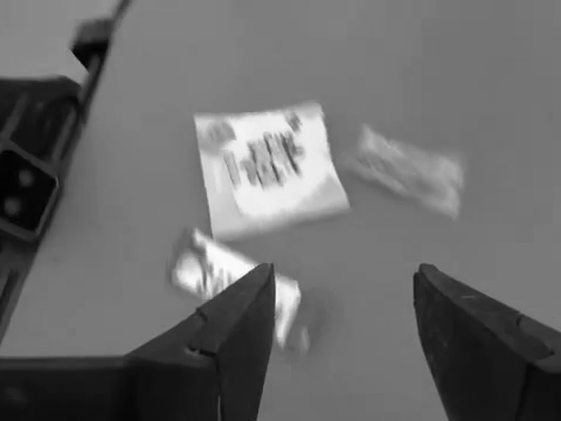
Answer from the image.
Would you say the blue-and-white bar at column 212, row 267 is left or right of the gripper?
Left.

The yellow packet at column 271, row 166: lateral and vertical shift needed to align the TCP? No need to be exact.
Left by 0.04 meters, up by 0.00 meters.

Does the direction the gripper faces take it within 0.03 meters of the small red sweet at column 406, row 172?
No.

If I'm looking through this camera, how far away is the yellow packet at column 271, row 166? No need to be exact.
0.23 meters.

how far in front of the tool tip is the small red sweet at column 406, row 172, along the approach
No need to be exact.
0.13 meters.

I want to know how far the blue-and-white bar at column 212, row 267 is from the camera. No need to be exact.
0.20 meters.

